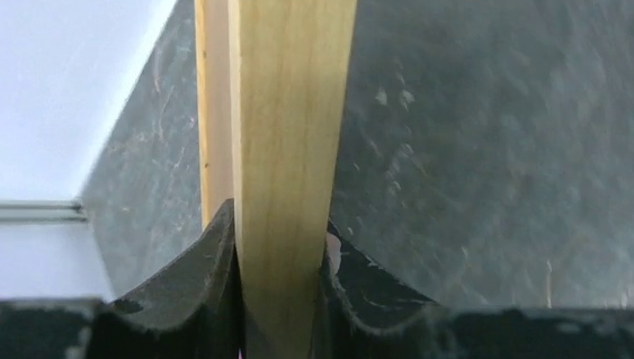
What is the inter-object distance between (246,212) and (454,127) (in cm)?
29.8

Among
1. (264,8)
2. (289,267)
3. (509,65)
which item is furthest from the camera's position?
(509,65)

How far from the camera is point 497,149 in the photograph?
0.340 meters

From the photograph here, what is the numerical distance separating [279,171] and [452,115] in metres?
0.300

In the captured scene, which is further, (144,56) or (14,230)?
(14,230)

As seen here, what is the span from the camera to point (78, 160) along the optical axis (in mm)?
779

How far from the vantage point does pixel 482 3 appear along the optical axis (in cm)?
34.9

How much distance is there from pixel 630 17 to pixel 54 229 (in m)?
0.855

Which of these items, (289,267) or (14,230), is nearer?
(289,267)

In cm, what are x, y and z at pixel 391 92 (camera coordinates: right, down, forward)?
(6.0, -7.1, 40.1)

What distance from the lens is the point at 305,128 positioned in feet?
0.276

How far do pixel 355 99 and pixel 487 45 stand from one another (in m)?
0.120

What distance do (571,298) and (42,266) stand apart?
0.751m

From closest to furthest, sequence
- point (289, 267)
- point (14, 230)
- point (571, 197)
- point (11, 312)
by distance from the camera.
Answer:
1. point (11, 312)
2. point (289, 267)
3. point (571, 197)
4. point (14, 230)

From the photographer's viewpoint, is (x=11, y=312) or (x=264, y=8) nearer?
(x=11, y=312)

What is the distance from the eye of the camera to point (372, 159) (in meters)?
0.413

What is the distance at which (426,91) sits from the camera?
38.0 cm

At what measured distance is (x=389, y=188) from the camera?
0.402 m

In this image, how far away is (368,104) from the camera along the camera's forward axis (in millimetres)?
416

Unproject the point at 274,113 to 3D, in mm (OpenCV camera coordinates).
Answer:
(-7, -11, 82)

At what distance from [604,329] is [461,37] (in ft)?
1.167

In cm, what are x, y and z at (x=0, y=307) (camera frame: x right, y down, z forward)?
(-2.2, 0.9, 3.3)

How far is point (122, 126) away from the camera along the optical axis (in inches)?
28.67
